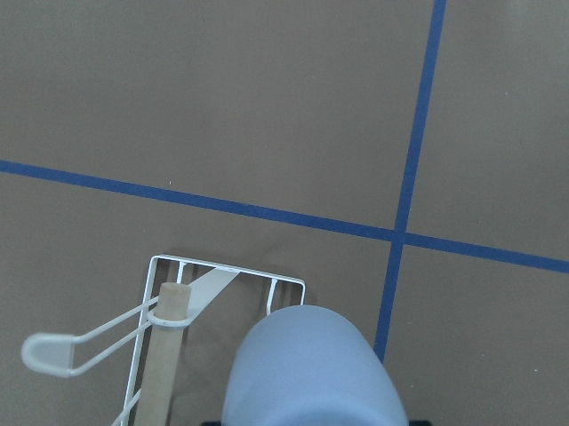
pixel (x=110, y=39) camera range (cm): 35.6
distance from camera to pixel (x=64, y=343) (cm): 19.2
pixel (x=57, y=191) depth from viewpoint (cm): 35.9
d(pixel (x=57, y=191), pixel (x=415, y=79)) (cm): 32.0
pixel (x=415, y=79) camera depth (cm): 34.2
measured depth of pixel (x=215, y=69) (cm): 35.1
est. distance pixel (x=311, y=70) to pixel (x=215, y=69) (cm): 8.1
